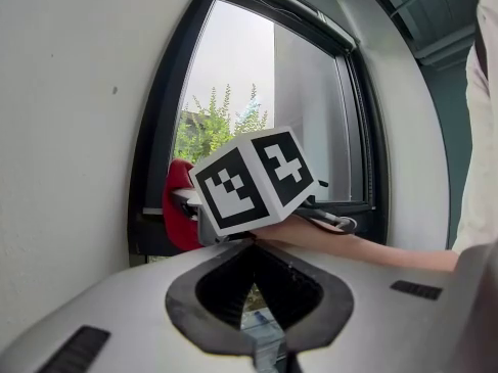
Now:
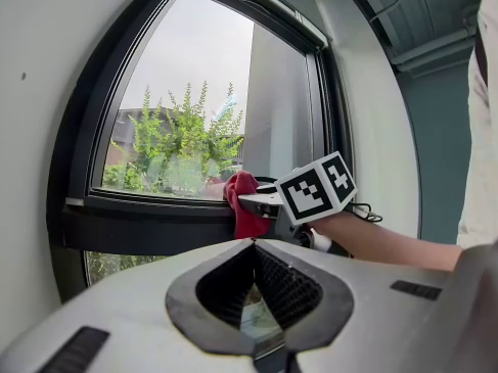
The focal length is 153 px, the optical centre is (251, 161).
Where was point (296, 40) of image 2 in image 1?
[325, 43]
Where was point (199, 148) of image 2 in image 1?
hidden
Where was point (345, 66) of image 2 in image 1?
[374, 68]
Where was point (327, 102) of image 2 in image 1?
[360, 104]
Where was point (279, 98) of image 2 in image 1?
[314, 102]
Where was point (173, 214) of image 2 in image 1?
hidden
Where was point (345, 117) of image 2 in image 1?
[378, 117]
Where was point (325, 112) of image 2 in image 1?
[359, 114]
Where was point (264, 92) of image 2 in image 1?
[301, 97]
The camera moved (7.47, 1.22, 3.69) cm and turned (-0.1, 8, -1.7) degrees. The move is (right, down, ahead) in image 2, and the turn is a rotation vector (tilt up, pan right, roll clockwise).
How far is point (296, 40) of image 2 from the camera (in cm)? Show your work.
Match in image 1: (325, 43)
Lens distortion: too large to triangulate
Estimated depth ≈ 59.8 cm
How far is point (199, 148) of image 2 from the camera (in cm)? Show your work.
Match in image 1: hidden, so can't triangulate
Estimated depth ≈ 40.5 cm
